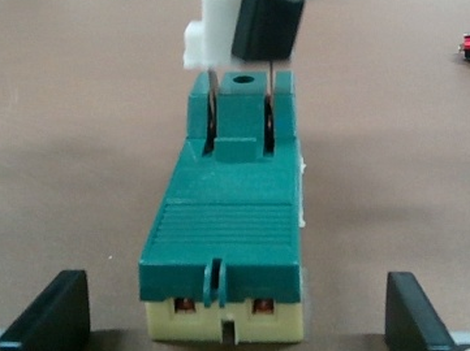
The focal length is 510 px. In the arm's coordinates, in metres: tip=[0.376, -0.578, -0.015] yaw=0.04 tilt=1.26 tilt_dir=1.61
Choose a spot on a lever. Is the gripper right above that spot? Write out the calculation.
Lever: pixel (219, 29)
Going straight down, the gripper lands at: (239, 301)
Error right in the picture ≈ -0.008 m
Error up in the picture ≈ 0.058 m
Picture right, in the arm's axes = (cos(yaw), sin(yaw)) = (cos(0.04), sin(0.04)) = (0.999, 0.040)
Picture up, in the arm's axes = (-sin(yaw), cos(yaw)) = (-0.040, 0.999)
Move = error right × picture right + error up × picture up = -0.008 × (0.999, 0.040) + 0.058 × (-0.040, 0.999) = (-0.010, 0.058) m
Target = tip + move = (0.376, -0.578) + (-0.010, 0.058) = (0.366, -0.520) m
Length of the move = √((-0.010)² + 0.058²) = 0.059 m
Lined up (within 0.02 m)? 0.059 ≥ 0.02, so no
